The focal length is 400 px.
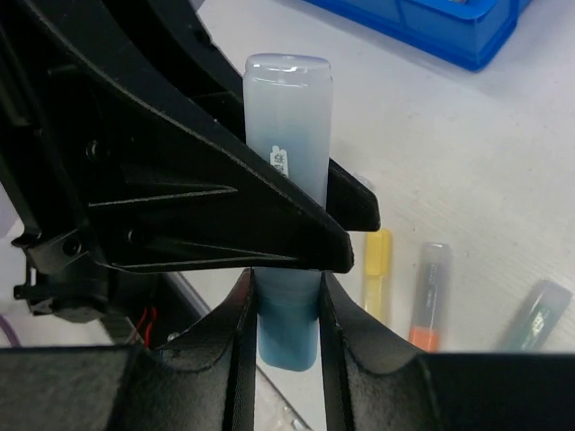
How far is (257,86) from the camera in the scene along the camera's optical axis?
0.317 feet

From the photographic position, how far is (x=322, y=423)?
0.353 meters

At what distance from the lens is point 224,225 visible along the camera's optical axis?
4.47 inches

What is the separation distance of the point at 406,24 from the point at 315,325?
1.160 ft

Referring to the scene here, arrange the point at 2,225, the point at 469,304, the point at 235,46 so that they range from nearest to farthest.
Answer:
1. the point at 469,304
2. the point at 235,46
3. the point at 2,225

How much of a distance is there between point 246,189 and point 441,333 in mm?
285

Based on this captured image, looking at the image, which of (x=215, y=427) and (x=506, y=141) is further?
(x=506, y=141)

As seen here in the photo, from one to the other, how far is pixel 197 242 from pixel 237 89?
0.049 m

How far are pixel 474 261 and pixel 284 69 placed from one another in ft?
0.971

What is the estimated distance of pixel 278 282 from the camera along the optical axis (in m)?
0.124

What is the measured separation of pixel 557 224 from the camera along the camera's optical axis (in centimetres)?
31.2

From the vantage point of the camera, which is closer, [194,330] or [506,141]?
[194,330]

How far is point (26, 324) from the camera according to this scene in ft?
1.885

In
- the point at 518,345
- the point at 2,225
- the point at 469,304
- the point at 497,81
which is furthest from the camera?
the point at 2,225

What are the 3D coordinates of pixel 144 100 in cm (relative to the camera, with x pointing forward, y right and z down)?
(9.7, -3.5, -2.8)

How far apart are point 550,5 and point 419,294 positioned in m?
0.291

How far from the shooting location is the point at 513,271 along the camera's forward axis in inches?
12.47

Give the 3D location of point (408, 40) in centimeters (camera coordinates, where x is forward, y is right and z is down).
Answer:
(40.9, 12.5, -18.0)

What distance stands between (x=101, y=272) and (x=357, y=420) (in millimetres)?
371

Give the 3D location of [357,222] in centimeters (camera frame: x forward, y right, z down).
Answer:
(12.2, 2.2, 0.2)

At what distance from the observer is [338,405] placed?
0.086 meters

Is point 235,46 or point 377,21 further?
point 235,46

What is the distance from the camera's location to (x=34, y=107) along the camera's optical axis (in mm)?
104
